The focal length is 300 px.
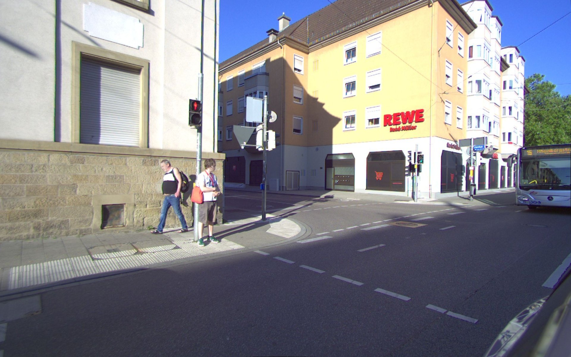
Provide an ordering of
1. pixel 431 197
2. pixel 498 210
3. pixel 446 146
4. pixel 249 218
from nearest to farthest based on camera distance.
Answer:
pixel 249 218 → pixel 498 210 → pixel 431 197 → pixel 446 146

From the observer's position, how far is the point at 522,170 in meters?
13.7

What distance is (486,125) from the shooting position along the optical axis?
2436 centimetres

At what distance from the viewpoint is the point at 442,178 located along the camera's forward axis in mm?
20443

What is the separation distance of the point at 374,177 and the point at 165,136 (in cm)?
1887

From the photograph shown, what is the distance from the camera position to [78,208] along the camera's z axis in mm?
6380

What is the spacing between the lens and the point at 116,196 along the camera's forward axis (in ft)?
22.5

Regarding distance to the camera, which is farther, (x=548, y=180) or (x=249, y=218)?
(x=548, y=180)

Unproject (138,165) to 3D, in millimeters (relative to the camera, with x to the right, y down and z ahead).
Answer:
(-3478, -224, 7182)

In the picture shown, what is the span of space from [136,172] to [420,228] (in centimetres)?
771

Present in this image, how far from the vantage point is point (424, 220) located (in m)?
10.0

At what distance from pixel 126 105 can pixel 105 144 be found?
105 centimetres

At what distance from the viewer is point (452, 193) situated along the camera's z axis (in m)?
21.8

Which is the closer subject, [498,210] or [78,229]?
[78,229]

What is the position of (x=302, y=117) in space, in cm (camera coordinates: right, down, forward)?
(197, -535, 2823)

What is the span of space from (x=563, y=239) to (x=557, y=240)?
0.59 feet

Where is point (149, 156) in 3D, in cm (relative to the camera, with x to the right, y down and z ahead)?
(-329, -44, 734)

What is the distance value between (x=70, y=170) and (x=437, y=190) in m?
20.2

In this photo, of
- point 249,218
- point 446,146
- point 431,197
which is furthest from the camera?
point 446,146

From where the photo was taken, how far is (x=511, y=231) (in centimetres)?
798

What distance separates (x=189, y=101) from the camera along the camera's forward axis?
6292 millimetres

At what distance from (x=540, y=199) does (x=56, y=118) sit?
1761 cm

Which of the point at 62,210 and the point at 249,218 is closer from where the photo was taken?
the point at 62,210
